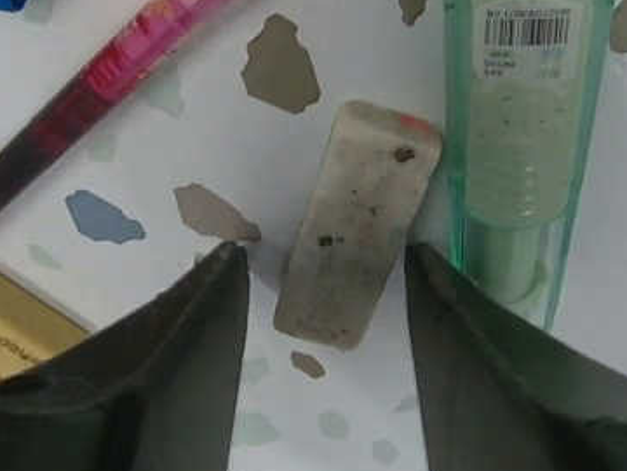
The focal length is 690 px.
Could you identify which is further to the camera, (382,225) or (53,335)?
(53,335)

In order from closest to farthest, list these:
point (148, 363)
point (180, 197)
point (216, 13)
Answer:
point (148, 363) < point (216, 13) < point (180, 197)

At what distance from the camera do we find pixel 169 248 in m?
0.159

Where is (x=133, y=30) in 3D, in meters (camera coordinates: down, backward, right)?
(-0.037, -0.121, -0.032)

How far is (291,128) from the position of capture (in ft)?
0.449

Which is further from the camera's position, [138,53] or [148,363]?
[138,53]

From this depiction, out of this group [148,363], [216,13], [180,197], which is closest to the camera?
[148,363]

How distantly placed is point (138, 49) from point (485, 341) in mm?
78

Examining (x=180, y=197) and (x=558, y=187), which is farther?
(x=180, y=197)

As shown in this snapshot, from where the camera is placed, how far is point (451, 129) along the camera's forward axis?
0.123 metres

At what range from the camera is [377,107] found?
5.19 inches

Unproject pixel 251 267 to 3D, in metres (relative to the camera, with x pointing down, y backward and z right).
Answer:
(0.007, -0.159, -0.014)

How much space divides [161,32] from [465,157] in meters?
0.059

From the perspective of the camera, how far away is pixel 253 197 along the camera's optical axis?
14.8 centimetres

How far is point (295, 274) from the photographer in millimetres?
145

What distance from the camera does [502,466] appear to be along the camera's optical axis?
2.60 inches

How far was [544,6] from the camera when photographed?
0.103m

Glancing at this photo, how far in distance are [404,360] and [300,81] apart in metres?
0.076

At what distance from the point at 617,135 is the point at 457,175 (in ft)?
0.107

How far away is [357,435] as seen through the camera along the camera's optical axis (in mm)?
188

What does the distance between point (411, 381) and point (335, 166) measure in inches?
2.72

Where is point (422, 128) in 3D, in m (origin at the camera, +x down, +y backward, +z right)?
(-0.021, -0.129, 0.021)

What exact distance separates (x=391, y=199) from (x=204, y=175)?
4.1 centimetres
